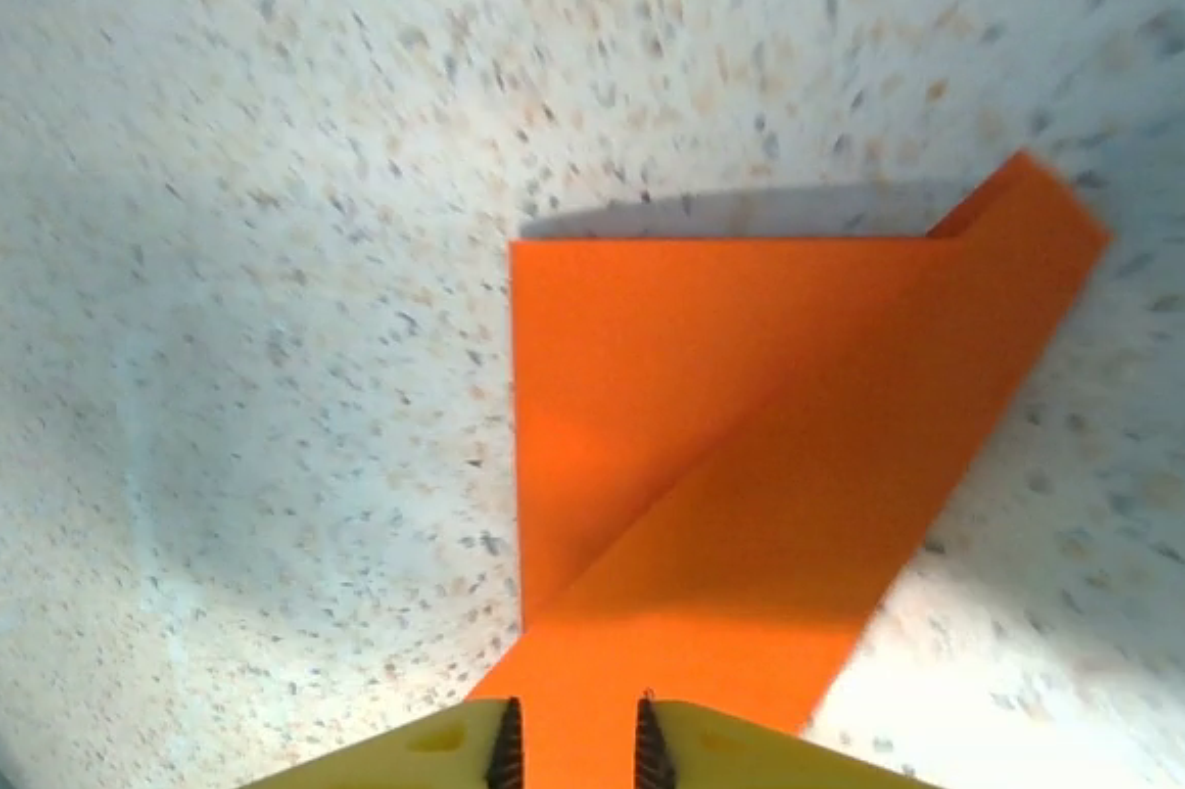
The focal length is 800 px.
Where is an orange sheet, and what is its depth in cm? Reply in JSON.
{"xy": [754, 418], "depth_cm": 11.0}
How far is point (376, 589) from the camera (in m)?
0.18
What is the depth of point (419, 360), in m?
0.16
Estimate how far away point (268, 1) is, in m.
0.16
